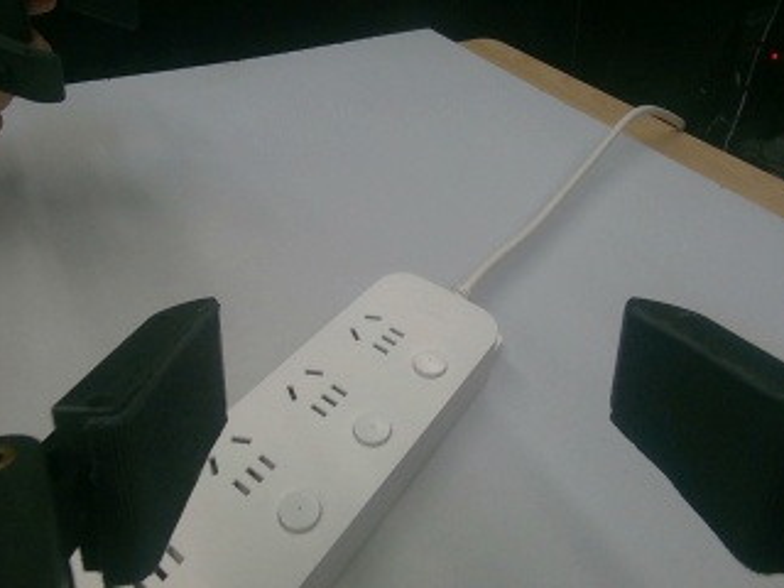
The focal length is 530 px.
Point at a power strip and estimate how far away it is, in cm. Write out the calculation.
Location: (336, 427)
Edges: (247, 397), (389, 506)
Size in pixels = sqrt((389 - 247)^2 + (506 - 397)^2) = 179 px
Actual size ≈ 7.0 cm
Depth = focal length * actual size / size in pixels = 530 * 7.0 / 179 = 20.7 cm
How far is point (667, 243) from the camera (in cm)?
35.7
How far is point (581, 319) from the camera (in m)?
0.302
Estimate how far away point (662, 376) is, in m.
0.084
